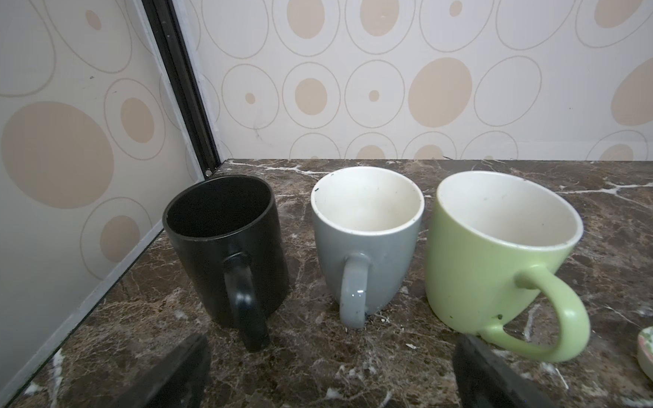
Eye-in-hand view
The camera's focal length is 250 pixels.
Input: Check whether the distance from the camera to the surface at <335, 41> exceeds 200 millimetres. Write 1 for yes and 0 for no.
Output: 1
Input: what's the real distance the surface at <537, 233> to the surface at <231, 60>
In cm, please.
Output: About 46.8 centimetres.
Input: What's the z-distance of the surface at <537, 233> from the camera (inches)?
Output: About 6.9 inches.
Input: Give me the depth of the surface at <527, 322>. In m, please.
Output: About 0.205 metres.
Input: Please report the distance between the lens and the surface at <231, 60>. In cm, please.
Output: About 42.6 centimetres.
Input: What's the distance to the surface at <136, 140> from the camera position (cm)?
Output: About 36.5 centimetres.
